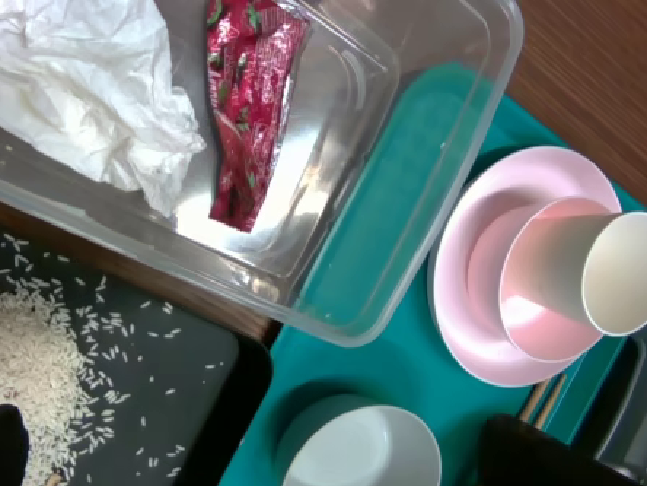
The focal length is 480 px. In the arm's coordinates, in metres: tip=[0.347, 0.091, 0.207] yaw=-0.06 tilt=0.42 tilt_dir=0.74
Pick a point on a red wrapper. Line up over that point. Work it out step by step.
Red wrapper: pixel (258, 31)
Spot straight below the gripper: (151, 266)
Error right in the image: about 0.057 m
Error up in the image: about 0.133 m
Image right, in the arm's axes = (cos(yaw), sin(yaw)) = (cos(-0.06), sin(-0.06)) = (0.998, -0.060)
Image up, in the arm's axes = (-sin(yaw), cos(yaw)) = (0.060, 0.998)
Move = error right * image right + error up * image up = 0.057 * (0.998, -0.060) + 0.133 * (0.060, 0.998) = (0.065, 0.129) m
New position = tip + move = (0.347, 0.091) + (0.065, 0.129) = (0.412, 0.220) m
Length of the move = sqrt(0.065^2 + 0.129^2) = 0.144 m
Already lined up (within 0.02 m)? 0.144 >= 0.02, so no
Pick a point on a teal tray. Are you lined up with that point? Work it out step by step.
Teal tray: pixel (404, 371)
Spot straight below the gripper: (151, 266)
Error right in the image: about 0.190 m
Error up in the image: about -0.090 m
Image right, in the arm's axes = (cos(yaw), sin(yaw)) = (cos(-0.06), sin(-0.06)) = (0.998, -0.060)
Image up, in the arm's axes = (-sin(yaw), cos(yaw)) = (0.060, 0.998)
Move = error right * image right + error up * image up = 0.190 * (0.998, -0.060) + (-0.090) * (0.060, 0.998) = (0.184, -0.101) m
New position = tip + move = (0.347, 0.091) + (0.184, -0.101) = (0.531, -0.010) m
Length of the move = sqrt(0.184^2 + (-0.101)^2) = 0.210 m
Lined up (within 0.02 m)? 0.210 >= 0.02, so no
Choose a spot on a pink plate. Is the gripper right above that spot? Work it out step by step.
Pink plate: pixel (542, 174)
Spot straight below the gripper: (151, 266)
Error right in the image: about 0.297 m
Error up in the image: about 0.062 m
Image right, in the arm's axes = (cos(yaw), sin(yaw)) = (cos(-0.06), sin(-0.06)) = (0.998, -0.060)
Image up, in the arm's axes = (-sin(yaw), cos(yaw)) = (0.060, 0.998)
Move = error right * image right + error up * image up = 0.297 * (0.998, -0.060) + 0.062 * (0.060, 0.998) = (0.300, 0.044) m
New position = tip + move = (0.347, 0.091) + (0.300, 0.044) = (0.647, 0.135) m
Length of the move = sqrt(0.300^2 + 0.044^2) = 0.303 m
Lined up (within 0.02 m)? 0.303 >= 0.02, so no
